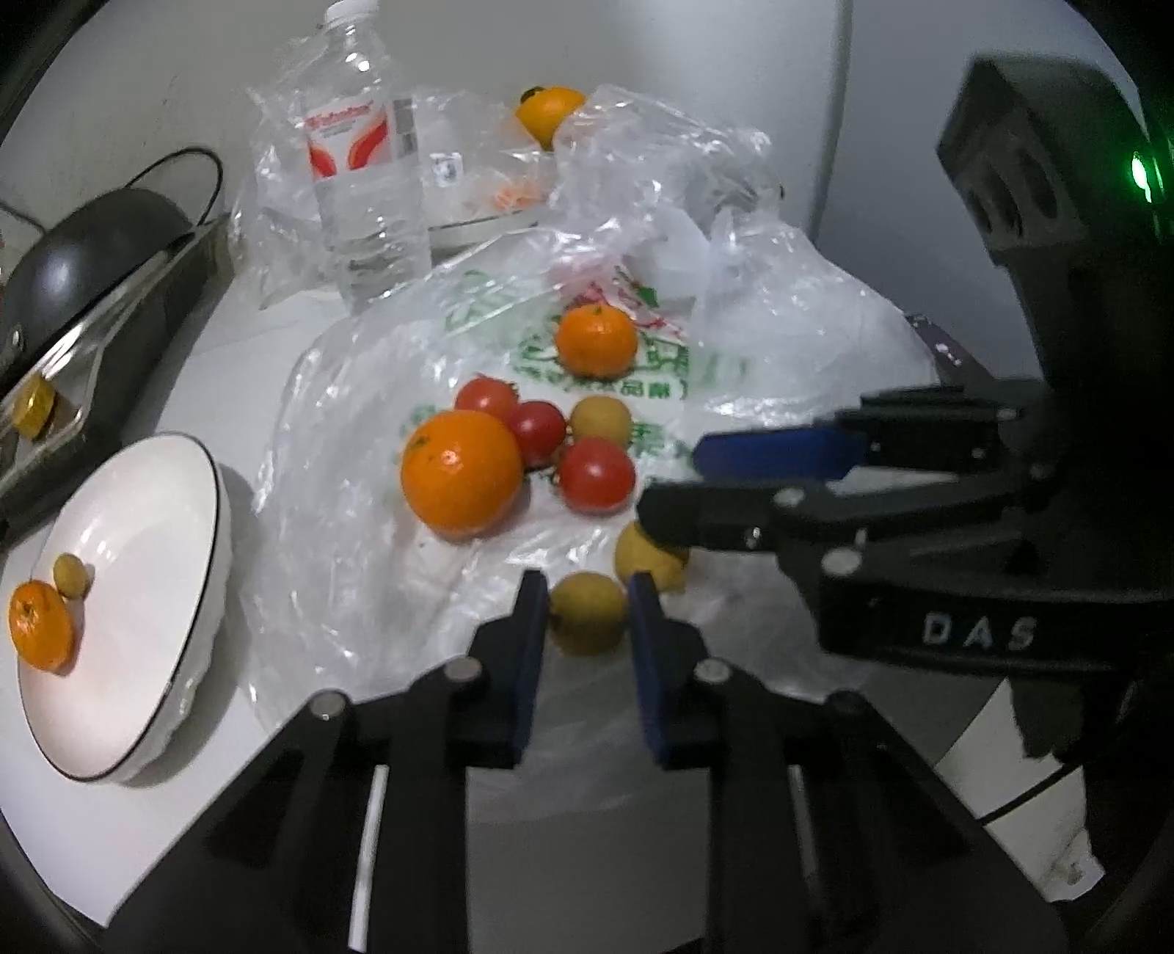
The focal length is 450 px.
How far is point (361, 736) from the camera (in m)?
0.06
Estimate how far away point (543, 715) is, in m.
0.12
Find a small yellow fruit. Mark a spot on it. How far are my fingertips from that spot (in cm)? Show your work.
Where the fingertips would meet: at (583, 591), depth ~ 13.1 cm
Small yellow fruit: at (601, 415), depth ~ 17.5 cm
Forward = object depth - fingertip depth = 17.5 - 13.1 = 4.4 cm
Right of the fingertips ~ 0.7 cm
Down from the fingertips ~ -5.7 cm
Total distance = sqrt(forward**2 + right**2 + down**2) = sqrt(4.4**2 + 0.7**2 + (-5.7)**2) = 7.2 cm
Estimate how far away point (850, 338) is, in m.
0.20
